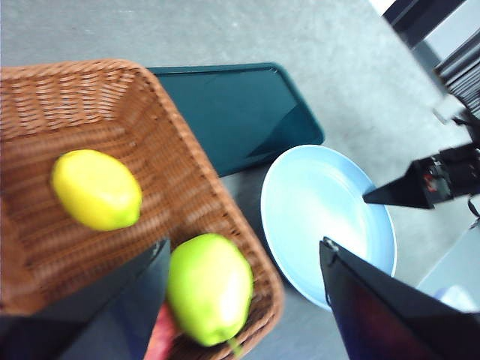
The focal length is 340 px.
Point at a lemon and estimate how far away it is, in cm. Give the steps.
Pixel: (95, 189)
Edge pixels: (62, 155), (131, 224)
Size in the image = √((131 − 62)² + (224 − 155)²) = 98 px
Actual size ≈ 7.9 cm
Distance from the camera = focal length × actual size / size in the image = 340 × 7.9 / 98 = 27.4 cm
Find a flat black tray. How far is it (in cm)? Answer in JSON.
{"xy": [225, 112], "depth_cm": 46.3}
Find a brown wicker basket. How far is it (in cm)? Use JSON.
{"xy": [89, 97], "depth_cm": 34.2}
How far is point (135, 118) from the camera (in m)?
0.363
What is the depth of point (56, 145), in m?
0.325
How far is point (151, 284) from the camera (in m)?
0.108
